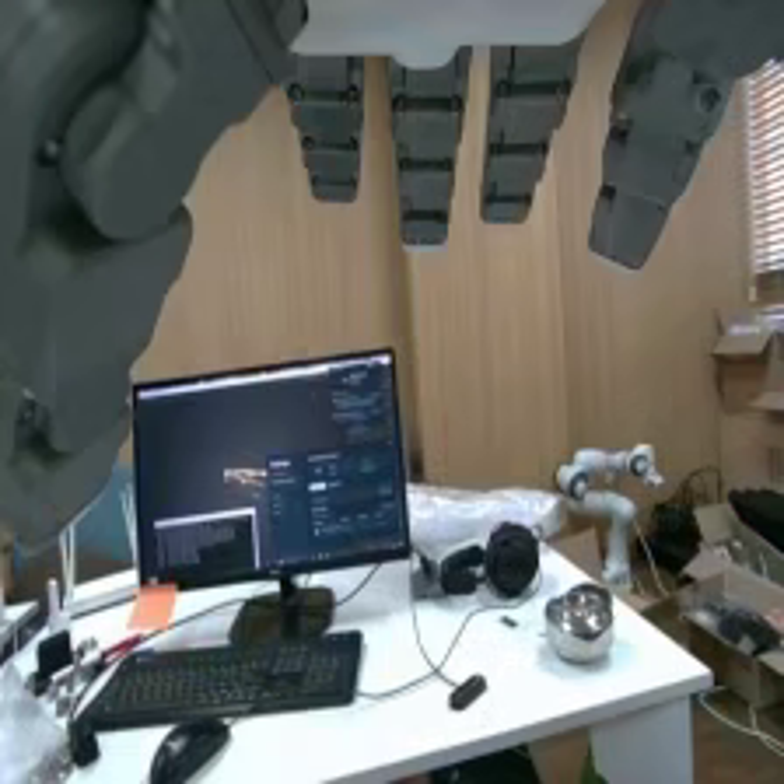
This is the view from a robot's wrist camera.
If your eyes travel up the frame, which of the monitor or the orange note is the final one they meet?
A) the orange note B) the monitor
B)

To slide the monitor until it touches the orange note, which way, right or left, must the monitor be pushed as seen in the image?
A) right B) left
B)

After turning the image 90 degrees counterclockwise, is the monitor below or above the orange note?
A) above B) below
A)

To bring the shiny round bowl located at (582, 617) to the middle of the view, should the viewport pan left or right?
A) left B) right
B)

If the camera pans steadily, which direction, right or left, makes the shiny round bowl located at (582, 617) drop out of view soonest?
A) right B) left
B)

Sorting the orange note and the monitor by pixel row counted from the top, smallest first, which ends up first in the list: the orange note or the monitor?
A) the orange note B) the monitor
B)

